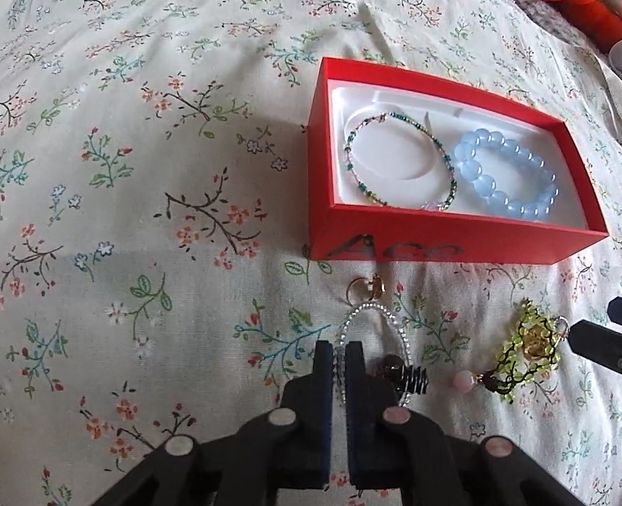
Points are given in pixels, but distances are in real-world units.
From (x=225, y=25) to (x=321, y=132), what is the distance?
0.644ft

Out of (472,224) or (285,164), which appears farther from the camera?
(285,164)

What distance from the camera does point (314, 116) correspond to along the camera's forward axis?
17.3cm

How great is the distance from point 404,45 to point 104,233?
0.282 metres

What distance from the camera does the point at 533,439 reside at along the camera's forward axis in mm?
141

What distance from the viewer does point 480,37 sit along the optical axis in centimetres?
31.3

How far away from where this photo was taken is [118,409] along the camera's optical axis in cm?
12.2

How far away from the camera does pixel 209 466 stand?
6.4 centimetres

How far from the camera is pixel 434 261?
0.179 m

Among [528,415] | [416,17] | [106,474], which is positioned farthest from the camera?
[416,17]

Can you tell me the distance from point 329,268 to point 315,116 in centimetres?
7.9

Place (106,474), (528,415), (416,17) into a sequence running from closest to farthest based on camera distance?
1. (106,474)
2. (528,415)
3. (416,17)

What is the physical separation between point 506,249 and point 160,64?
0.853ft

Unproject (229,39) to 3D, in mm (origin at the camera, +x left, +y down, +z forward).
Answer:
(69, -173, 224)

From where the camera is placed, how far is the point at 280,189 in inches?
7.07

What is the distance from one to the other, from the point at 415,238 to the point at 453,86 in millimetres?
98

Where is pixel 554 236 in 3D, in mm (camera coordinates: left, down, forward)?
(-129, -10, 142)

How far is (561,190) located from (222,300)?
21.3 centimetres

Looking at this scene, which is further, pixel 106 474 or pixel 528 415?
pixel 528 415

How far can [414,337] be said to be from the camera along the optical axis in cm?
16.6

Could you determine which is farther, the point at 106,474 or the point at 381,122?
the point at 381,122

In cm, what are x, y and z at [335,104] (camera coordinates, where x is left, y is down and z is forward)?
(-1.2, -7.7, 15.9)

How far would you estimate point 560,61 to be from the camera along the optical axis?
0.343 metres
